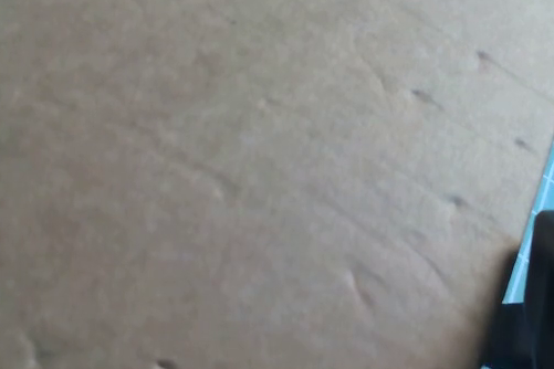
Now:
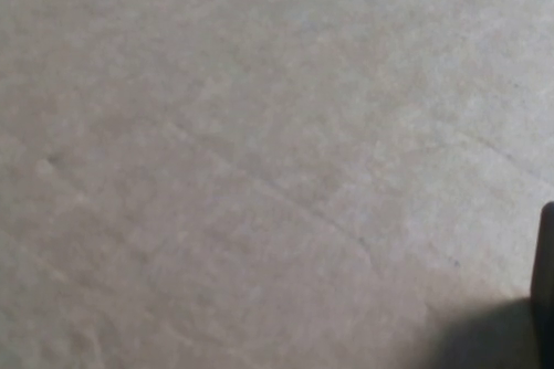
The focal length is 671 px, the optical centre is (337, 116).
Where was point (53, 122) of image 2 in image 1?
out of view
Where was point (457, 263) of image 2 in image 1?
[232, 23]
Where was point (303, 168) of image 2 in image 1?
out of view
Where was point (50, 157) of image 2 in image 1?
out of view
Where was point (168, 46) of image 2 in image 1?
out of view
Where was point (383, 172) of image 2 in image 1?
out of view
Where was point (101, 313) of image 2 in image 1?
out of view
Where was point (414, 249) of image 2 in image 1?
[190, 7]
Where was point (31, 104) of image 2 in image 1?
out of view
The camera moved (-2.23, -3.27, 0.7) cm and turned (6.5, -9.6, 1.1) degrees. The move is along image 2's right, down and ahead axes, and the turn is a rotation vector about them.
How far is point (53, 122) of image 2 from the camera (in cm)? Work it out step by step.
Same point in image 1: out of view, so can't triangulate
Depth by eye: about 14.1 cm
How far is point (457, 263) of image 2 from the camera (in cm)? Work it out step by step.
Same point in image 1: (232, 23)
Lens distortion: small
Without the rotation = (232, 23) rotated by (-6.5, 9.6, -1.1) degrees = (345, 101)
Parallax in y = 101 - 263 = -162 px
Pixels from centre = 101 - 116 = -15 px
Depth = (focal length * move down - pixels from centre * move ahead) / parallax = (671 * (-3.27) - (-15) * 0.7) / (-162) = (-2194.17 - (-10.5)) / (-162) = -2183.67 / (-162) = 13.5 cm
